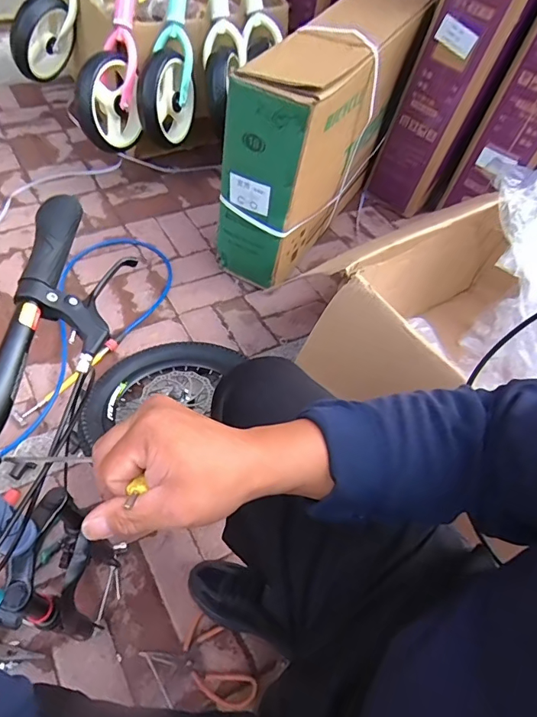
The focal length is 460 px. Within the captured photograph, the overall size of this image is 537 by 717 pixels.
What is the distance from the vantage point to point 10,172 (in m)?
1.487

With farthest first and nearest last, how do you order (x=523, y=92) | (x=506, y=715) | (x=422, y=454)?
(x=523, y=92) → (x=422, y=454) → (x=506, y=715)

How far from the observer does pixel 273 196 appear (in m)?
1.065

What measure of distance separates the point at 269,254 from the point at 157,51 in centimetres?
67.9

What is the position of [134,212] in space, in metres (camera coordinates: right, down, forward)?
(-0.430, -0.457, 1.452)

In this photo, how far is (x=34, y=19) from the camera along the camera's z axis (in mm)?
1450

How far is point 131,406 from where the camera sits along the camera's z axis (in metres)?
0.970

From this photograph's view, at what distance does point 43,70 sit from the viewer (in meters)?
1.555

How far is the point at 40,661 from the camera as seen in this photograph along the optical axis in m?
0.676

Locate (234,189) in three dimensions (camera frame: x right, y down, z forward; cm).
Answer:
(-8.5, -38.5, 109.3)

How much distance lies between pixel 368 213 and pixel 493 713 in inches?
59.22

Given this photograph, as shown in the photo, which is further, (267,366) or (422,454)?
(267,366)

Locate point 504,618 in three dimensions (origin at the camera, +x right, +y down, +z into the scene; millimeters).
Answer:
(141, 158, 282)

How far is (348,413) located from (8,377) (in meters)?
0.279

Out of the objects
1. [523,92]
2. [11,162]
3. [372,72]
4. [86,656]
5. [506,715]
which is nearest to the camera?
[506,715]

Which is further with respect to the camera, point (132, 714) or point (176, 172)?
point (176, 172)

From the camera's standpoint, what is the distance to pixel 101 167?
1.586 m

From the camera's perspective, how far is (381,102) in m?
1.491

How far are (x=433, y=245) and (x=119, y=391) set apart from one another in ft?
2.570

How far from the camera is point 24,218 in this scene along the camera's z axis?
1361 mm

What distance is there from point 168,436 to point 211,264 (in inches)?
43.32

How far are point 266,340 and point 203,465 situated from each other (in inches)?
35.73
